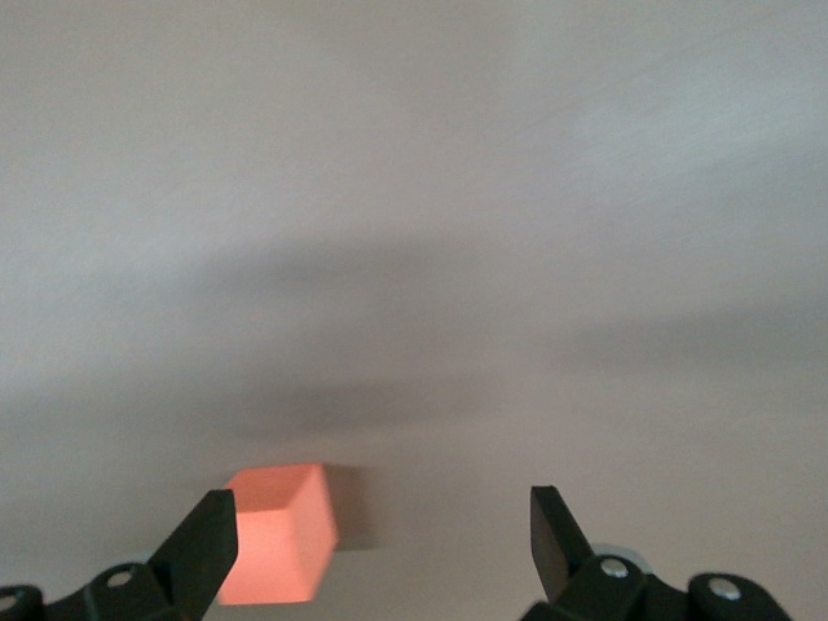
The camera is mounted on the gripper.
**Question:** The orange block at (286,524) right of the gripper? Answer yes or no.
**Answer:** No

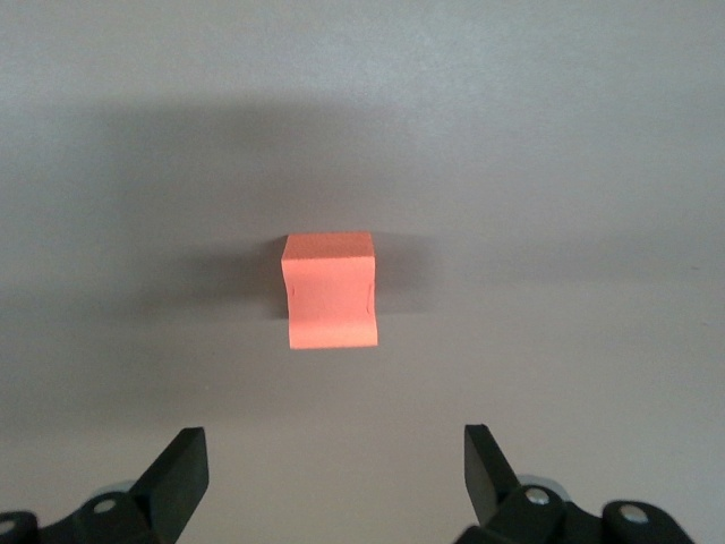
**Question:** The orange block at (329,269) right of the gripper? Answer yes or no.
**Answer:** No

